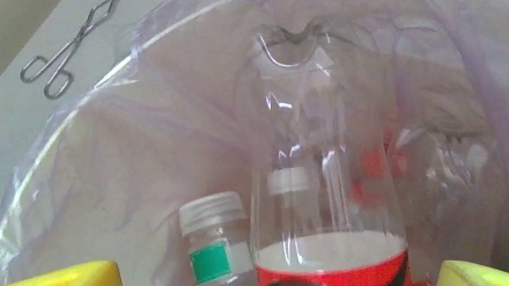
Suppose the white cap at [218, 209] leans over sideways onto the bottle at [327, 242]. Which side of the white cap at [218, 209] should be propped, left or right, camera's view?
Right.
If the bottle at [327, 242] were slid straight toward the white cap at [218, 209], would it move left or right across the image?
Left.
